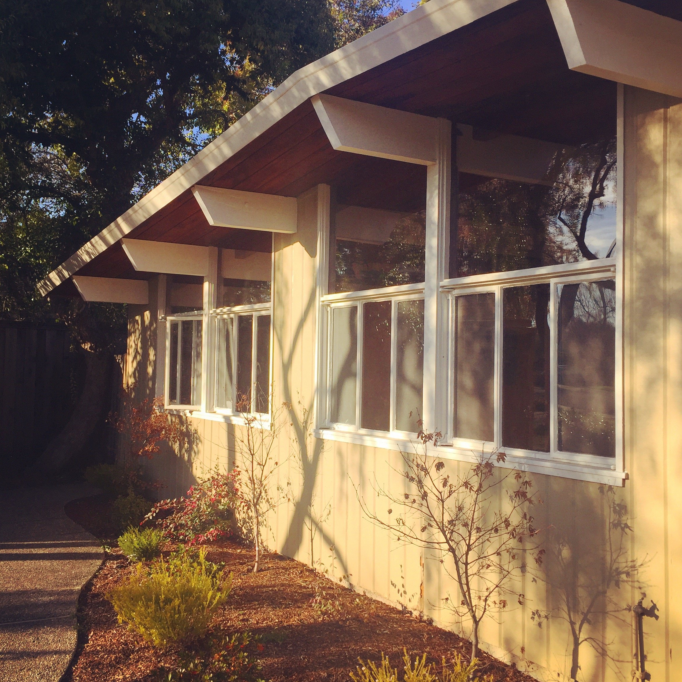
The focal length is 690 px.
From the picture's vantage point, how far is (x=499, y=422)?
4.00 m

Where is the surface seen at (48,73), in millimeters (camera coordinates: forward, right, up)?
(10245, -4317, 3942)

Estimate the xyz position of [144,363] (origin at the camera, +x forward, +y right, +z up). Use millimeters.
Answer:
(10050, -2863, -321)

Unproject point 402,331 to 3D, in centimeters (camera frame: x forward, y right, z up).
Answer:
(492, 44, 7)

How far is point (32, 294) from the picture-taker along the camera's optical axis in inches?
471

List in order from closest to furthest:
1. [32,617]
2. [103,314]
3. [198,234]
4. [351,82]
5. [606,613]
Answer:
[606,613], [351,82], [32,617], [198,234], [103,314]

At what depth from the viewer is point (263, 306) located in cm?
689

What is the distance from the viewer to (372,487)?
16.7 feet

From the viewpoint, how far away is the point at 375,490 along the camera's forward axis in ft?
16.6

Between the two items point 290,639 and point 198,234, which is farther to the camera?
point 198,234

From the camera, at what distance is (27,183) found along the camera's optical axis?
10619 mm

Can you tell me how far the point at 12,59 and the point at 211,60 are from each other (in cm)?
353

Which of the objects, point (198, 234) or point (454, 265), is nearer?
point (454, 265)

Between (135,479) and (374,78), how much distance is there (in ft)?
21.3

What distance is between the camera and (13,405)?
11580 mm

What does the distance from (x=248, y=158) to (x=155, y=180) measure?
8581 millimetres

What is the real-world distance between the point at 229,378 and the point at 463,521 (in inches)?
157

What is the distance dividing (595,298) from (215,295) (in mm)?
5272

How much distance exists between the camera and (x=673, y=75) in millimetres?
3049

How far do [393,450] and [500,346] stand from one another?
1.24 meters

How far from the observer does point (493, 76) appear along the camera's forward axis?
3916 millimetres

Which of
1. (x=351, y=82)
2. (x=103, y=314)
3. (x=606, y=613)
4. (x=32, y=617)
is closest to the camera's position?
(x=606, y=613)

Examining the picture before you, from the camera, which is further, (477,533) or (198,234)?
(198,234)
